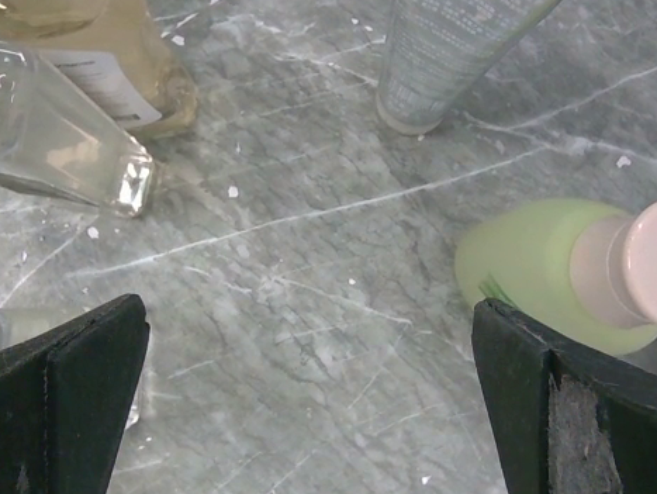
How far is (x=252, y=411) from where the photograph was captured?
35.4 cm

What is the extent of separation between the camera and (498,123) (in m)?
0.377

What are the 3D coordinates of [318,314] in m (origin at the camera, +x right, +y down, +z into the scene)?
(-0.006, 0.044, 0.361)

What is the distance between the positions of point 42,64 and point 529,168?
297 mm

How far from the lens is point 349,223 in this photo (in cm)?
36.7

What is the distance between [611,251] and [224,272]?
0.236 meters

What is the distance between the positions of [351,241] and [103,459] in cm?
25.9

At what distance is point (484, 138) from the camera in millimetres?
376

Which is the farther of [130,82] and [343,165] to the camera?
[343,165]

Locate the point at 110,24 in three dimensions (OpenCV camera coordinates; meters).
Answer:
(-0.094, -0.096, 0.236)

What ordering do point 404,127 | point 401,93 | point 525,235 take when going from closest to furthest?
point 525,235 < point 401,93 < point 404,127

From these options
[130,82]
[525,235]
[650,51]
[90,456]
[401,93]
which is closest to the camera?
[90,456]

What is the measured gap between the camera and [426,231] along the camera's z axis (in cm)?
36.8

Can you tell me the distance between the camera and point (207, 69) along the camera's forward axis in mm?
374

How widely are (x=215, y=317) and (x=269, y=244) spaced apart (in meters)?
0.058

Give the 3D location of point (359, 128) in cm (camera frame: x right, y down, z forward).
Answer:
(2.1, -8.0, 37.4)

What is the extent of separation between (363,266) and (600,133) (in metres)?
0.189

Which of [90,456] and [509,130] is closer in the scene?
[90,456]

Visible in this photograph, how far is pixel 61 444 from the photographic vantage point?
3.94 inches

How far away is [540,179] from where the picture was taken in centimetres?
37.4

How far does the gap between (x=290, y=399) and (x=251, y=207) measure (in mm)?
127

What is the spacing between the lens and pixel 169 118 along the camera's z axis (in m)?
0.341
